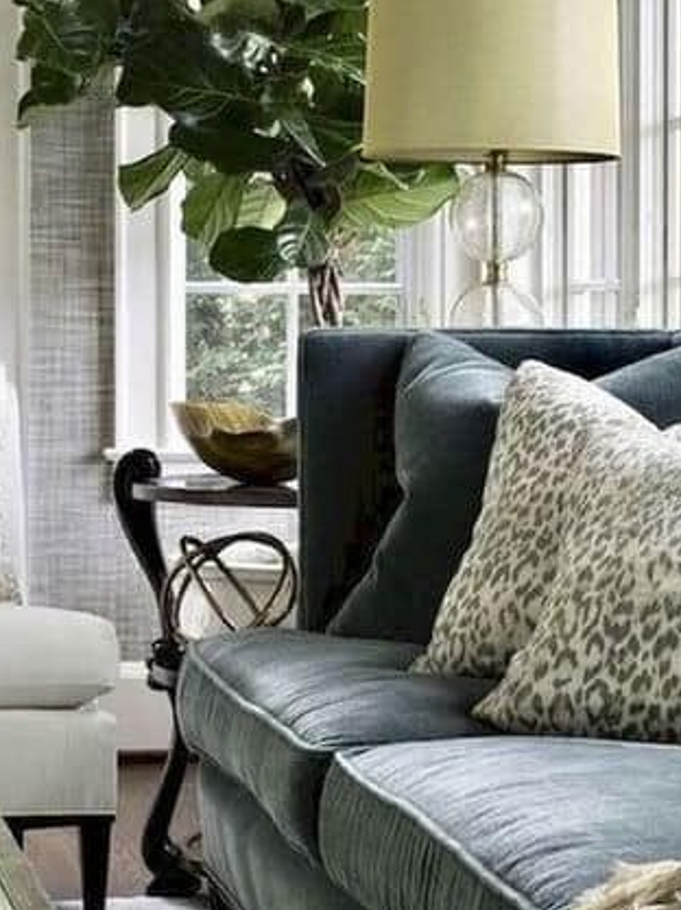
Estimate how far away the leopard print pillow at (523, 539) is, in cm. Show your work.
Endpoints: (598, 385), (418, 670)
Actual size ≈ 40.8 cm
Size in the image = √((598 - 418)² + (670 - 385)²) = 337 px
Focal length ≈ 2440 px
Distance from the camera = focal length × actual size / size in the image = 2440 × 40.8 / 337 = 295.4 cm
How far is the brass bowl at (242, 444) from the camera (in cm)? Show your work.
Endpoints: (177, 427), (297, 439)
Actual size ≈ 20.9 cm
Size in the image = √((297 - 177)² + (439 - 427)²) = 121 px
Distance from the camera = focal length × actual size / size in the image = 2440 × 20.9 / 121 = 421.5 cm
